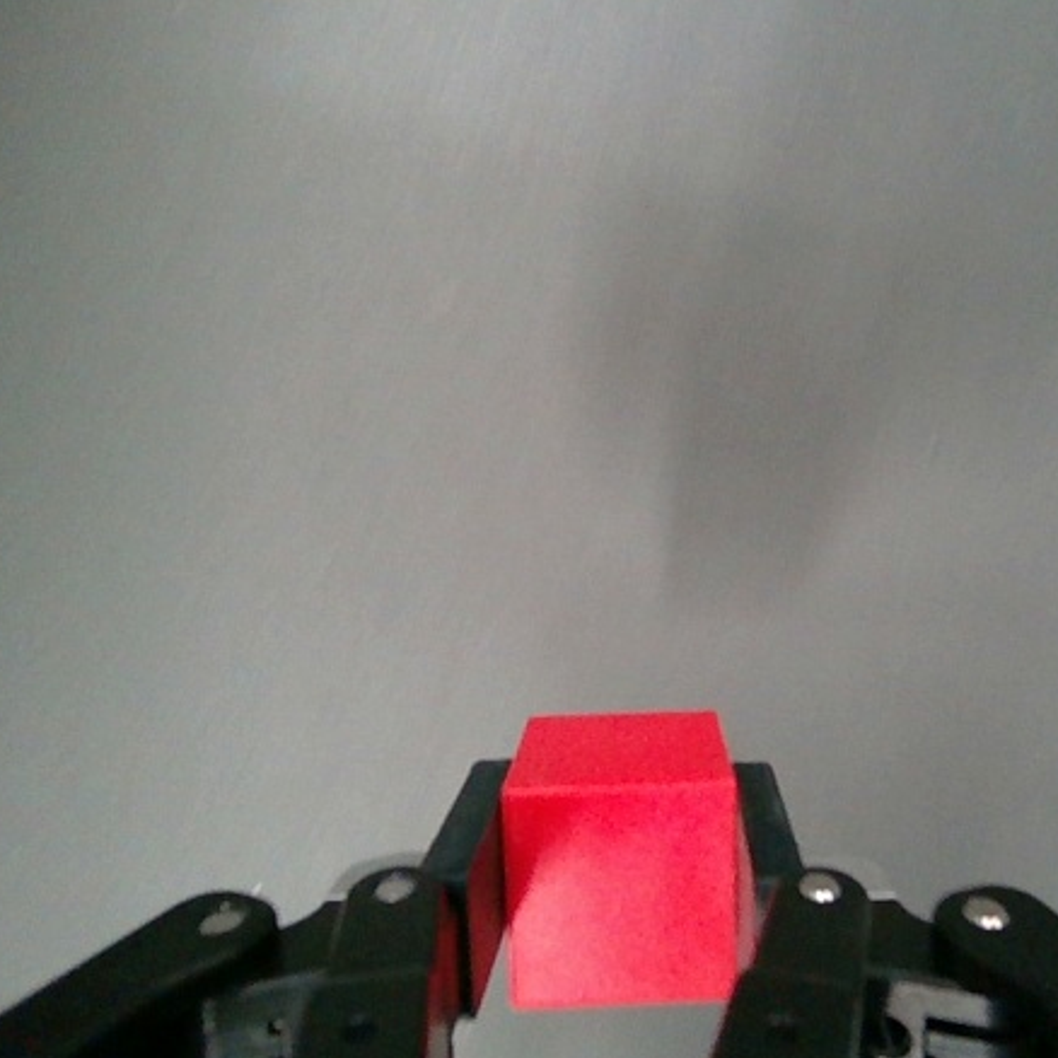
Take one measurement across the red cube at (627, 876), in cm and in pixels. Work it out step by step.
Real size ≈ 4.7 cm
Edge pixels: (620, 712), (634, 1006)
Size in pixels = √((634 - 620)² + (1006 - 712)²) = 294 px
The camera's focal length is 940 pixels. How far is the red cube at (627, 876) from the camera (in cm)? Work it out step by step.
Depth = focal length × real size / size in pixels = 940 × 4.7 / 294 = 15.0 cm
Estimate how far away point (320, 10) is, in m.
0.231
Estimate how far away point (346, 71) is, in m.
0.233
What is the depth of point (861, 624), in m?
0.253
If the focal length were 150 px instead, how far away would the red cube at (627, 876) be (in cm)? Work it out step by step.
Depth = focal length × real size / size in pixels = 150 × 4.7 / 294 = 2.4 cm
